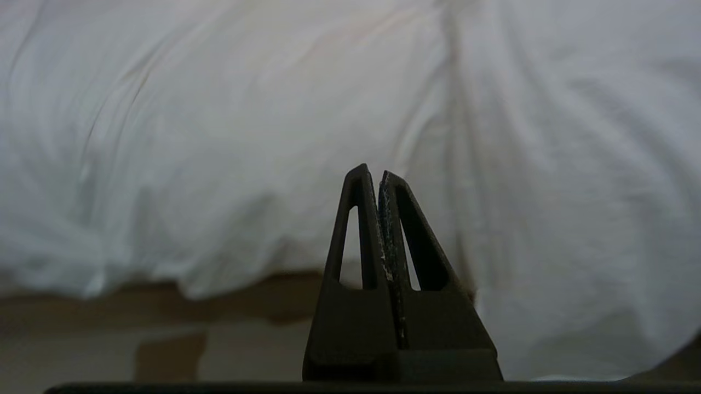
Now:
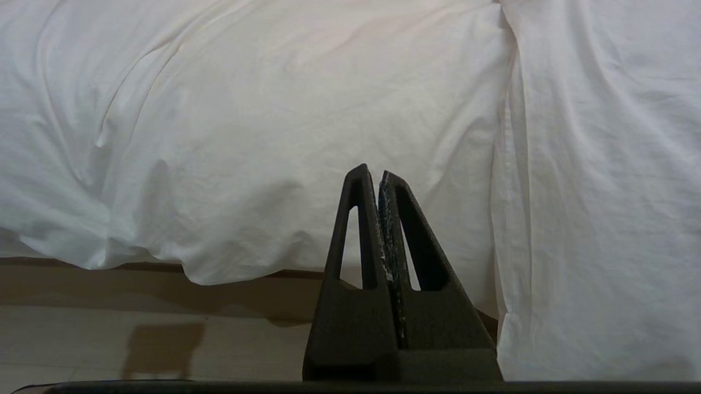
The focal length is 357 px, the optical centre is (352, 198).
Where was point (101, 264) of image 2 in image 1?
[99, 289]
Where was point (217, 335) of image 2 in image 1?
[218, 342]
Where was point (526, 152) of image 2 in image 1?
[476, 144]
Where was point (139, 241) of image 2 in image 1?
[133, 264]
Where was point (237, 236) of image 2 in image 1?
[226, 247]
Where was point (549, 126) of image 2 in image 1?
[493, 119]
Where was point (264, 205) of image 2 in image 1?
[247, 216]
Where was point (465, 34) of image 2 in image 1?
[414, 40]
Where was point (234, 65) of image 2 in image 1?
[204, 89]
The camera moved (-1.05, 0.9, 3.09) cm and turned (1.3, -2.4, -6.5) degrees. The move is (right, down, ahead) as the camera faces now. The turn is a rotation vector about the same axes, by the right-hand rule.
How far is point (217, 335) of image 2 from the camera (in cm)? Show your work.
In image 1: (218, 342)
Lens distortion: small
With the camera's turn undone = (218, 342) rotated by (-1.3, 2.4, 6.5) degrees = (218, 334)
Parallax in x = 218 - 217 = 1 px, too small to triangulate
Depth by eye ≈ 76.9 cm
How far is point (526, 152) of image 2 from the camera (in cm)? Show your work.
In image 1: (476, 144)
Lens distortion: small
With the camera's turn undone = (476, 144) rotated by (-1.3, 2.4, 6.5) degrees = (498, 167)
Parallax in x = 498 - 526 = -28 px
Pixels from centre = 498 - 352 = 146 px
Depth = (focal length × move right - pixels from centre × move ahead) / parallax = (357 × (-1.05) - 146 × 3.09) / (-28) = (-374.85 - 451.14) / (-28) = -825.99 / (-28) = 29.5 cm
